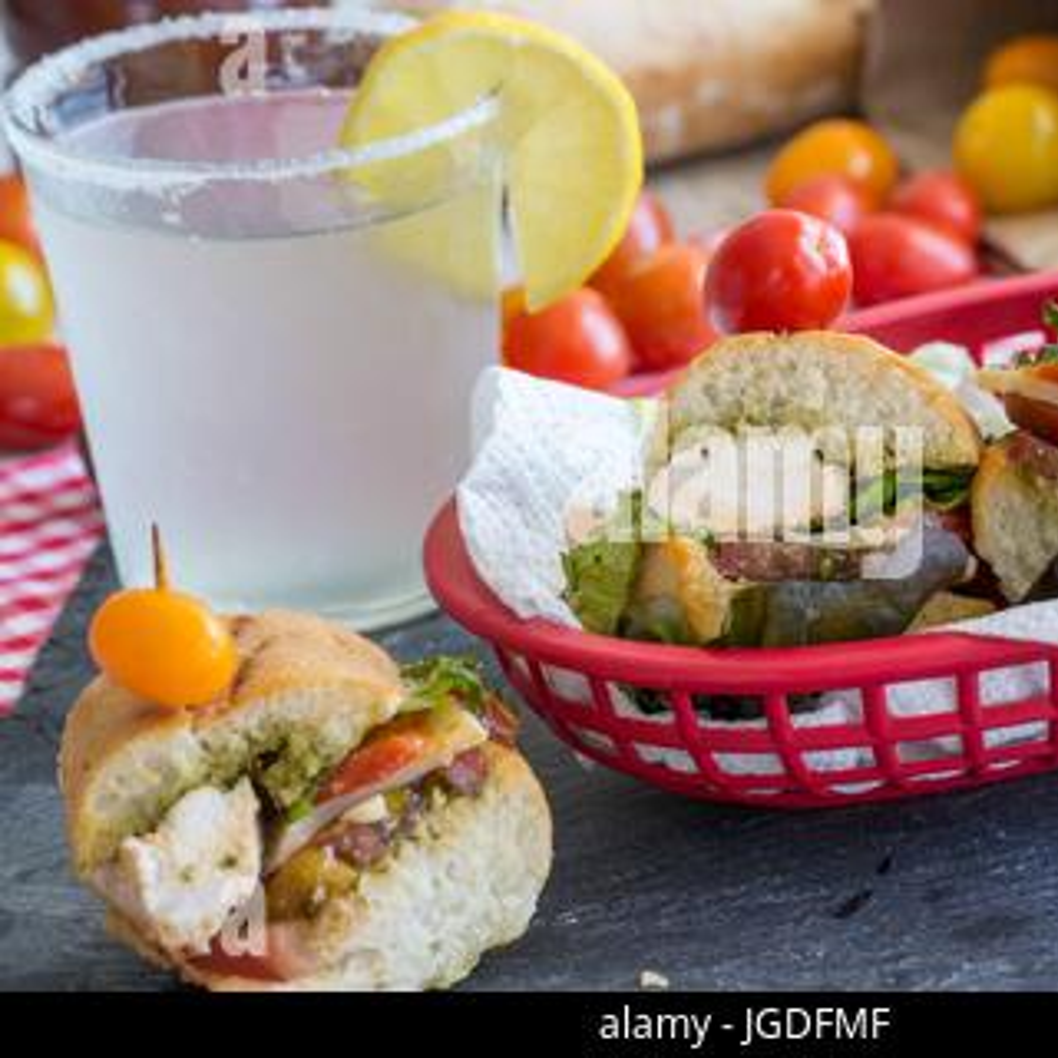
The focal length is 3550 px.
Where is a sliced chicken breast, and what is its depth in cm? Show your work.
Position in the image: (190, 867)
Opposite edges: (137, 927), (256, 795)
Size in the image = √((256 − 137)² + (927 − 795)²) = 178 px
Actual size ≈ 2.7 cm
Distance from the camera = focal length × actual size / size in the image = 3550 × 2.7 / 178 = 53.8 cm
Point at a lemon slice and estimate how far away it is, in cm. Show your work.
Position in the image: (530, 140)
Opposite edges: (395, 38), (613, 246)
Size in the image = √((613 − 395)² + (246 − 38)²) = 301 px
Actual size ≈ 5.7 cm
Distance from the camera = focal length × actual size / size in the image = 3550 × 5.7 / 301 = 67.2 cm
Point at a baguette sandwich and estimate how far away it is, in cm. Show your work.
Position in the image: (309, 818)
Opposite edges: (67, 801), (550, 834)
Size in the image = √((550 − 67)² + (834 − 801)²) = 484 px
Actual size ≈ 7.5 cm
Distance from the camera = focal length × actual size / size in the image = 3550 × 7.5 / 484 = 55.0 cm
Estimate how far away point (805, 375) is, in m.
0.592
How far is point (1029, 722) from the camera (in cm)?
58.0
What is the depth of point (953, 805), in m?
0.613
